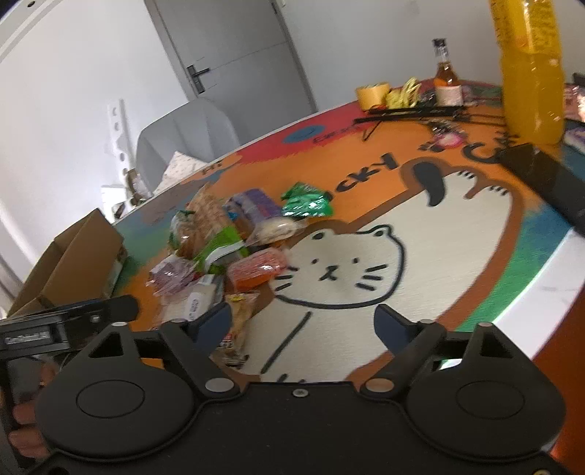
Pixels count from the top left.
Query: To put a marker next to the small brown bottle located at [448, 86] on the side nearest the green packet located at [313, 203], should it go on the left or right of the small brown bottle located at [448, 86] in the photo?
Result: left
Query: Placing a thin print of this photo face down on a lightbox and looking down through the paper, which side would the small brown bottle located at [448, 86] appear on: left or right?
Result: left
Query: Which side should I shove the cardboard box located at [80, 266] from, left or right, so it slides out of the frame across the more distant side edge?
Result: left
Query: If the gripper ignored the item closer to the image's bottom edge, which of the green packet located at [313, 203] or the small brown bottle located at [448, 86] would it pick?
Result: the small brown bottle
